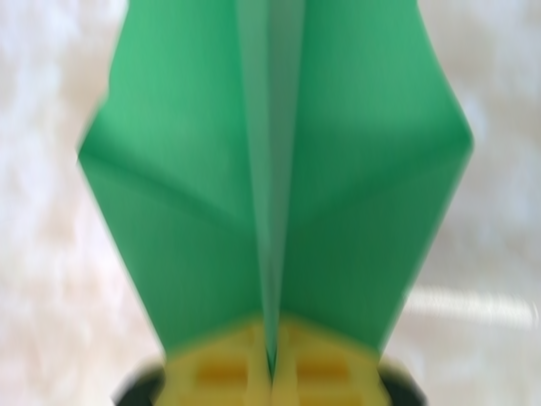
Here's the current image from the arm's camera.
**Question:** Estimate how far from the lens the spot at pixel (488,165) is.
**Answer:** It's roughly 0.14m from the lens.

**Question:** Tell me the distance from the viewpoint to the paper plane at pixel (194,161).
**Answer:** I'd say 0.10m.

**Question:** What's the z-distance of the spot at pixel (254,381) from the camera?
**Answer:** About 0.06m.

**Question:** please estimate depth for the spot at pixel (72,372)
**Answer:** Around 0.15m.

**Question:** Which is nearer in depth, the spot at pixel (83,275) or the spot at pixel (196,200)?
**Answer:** The spot at pixel (196,200), by the look of it.

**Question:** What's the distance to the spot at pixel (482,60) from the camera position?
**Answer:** That's 0.15m.

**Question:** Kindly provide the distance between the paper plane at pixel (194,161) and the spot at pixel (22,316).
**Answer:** My estimate is 0.13m.

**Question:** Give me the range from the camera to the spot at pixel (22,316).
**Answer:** 0.16m or so.

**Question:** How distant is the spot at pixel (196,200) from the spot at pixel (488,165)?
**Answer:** That's roughly 0.12m.

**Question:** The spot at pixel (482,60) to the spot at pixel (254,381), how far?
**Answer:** About 0.16m.

